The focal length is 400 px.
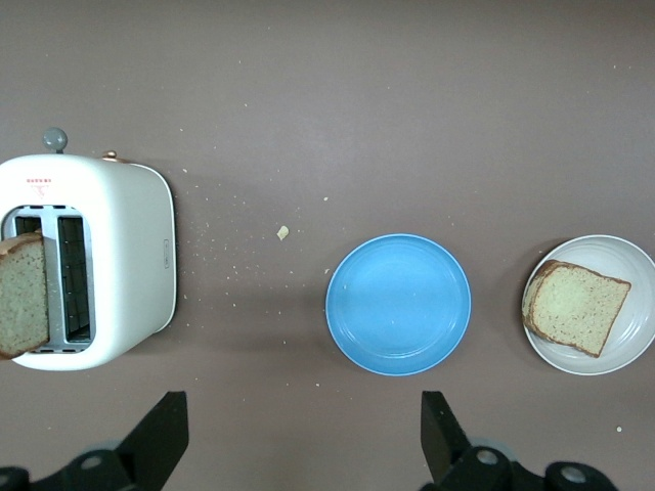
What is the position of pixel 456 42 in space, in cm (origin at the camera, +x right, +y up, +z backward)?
(16.8, 27.7, -52.5)

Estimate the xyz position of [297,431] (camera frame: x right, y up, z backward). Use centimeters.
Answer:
(-4.9, -26.8, -58.3)

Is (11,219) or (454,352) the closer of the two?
(11,219)

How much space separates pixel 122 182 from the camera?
417 millimetres

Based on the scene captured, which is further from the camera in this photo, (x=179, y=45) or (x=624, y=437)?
(x=624, y=437)

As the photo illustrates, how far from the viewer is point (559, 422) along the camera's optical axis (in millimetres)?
585

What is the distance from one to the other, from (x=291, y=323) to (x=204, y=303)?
0.126 metres

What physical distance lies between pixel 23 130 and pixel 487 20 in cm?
64.1

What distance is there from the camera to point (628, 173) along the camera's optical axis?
0.547m

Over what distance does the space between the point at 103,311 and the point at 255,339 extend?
0.218 metres

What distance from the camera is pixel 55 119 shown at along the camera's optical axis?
530 mm

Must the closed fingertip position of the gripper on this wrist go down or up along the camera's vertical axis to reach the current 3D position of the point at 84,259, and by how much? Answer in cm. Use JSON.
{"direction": "up", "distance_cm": 5.2}

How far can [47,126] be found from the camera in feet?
1.743

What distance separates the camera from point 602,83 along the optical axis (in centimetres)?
53.3

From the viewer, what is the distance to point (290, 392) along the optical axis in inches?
22.68

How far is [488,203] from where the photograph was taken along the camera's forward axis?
21.65 inches

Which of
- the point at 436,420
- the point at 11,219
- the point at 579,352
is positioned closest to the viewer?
the point at 436,420

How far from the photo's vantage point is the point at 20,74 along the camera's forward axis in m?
0.524

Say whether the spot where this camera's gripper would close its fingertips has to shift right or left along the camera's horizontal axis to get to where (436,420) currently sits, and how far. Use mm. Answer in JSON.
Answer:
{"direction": "right", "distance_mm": 44}

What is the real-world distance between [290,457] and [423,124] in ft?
1.697

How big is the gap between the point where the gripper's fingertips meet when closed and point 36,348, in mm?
358

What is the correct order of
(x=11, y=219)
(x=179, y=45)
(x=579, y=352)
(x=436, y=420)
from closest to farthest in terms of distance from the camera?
(x=436, y=420), (x=11, y=219), (x=179, y=45), (x=579, y=352)

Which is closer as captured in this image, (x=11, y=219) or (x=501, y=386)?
(x=11, y=219)

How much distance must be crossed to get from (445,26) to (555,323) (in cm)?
42.5

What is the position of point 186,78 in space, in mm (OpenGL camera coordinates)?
(-192, 229, -526)

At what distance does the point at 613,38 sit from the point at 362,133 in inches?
14.08

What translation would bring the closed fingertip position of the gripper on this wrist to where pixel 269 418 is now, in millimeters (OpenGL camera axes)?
(-79, -186, -416)
